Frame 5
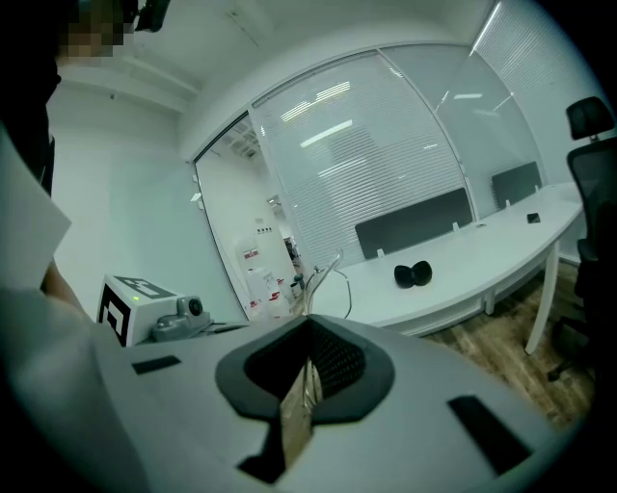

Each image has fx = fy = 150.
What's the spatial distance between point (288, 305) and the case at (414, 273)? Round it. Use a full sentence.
Going straight from point (288, 305) to the case at (414, 273) covers 62 inches.
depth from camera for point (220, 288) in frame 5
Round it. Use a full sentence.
The distance between the lens and point (220, 288) in frame 5 is 48 inches.
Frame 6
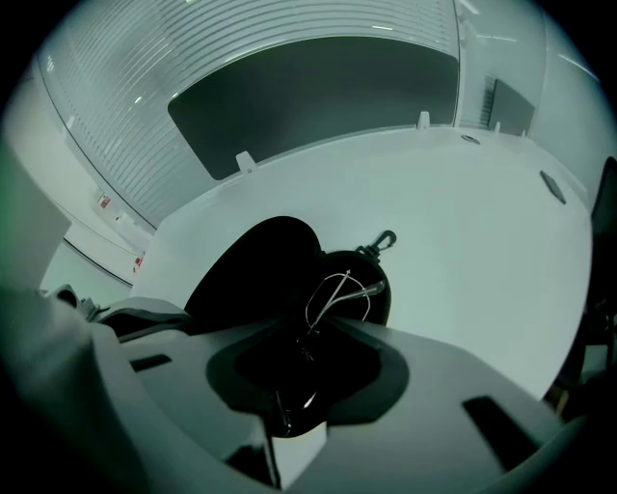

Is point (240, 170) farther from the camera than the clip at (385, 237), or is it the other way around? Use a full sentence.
When point (240, 170) and the clip at (385, 237) are compared by camera distance, the farther is point (240, 170).
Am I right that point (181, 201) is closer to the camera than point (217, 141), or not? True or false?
False
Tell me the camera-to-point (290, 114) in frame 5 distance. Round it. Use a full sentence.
Relative to the camera, point (290, 114) in frame 5 sits at a depth of 34 inches.
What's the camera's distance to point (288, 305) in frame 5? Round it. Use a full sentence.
The z-distance from the camera to point (288, 305) in frame 5 is 69 inches.
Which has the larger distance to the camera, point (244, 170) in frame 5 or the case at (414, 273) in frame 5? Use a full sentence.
Of point (244, 170) in frame 5 and the case at (414, 273) in frame 5, the more remote from the camera is point (244, 170) in frame 5.
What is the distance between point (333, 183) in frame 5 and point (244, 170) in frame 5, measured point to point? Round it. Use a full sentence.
The vector from point (333, 183) in frame 5 to point (244, 170) in frame 5 has a length of 97 inches.
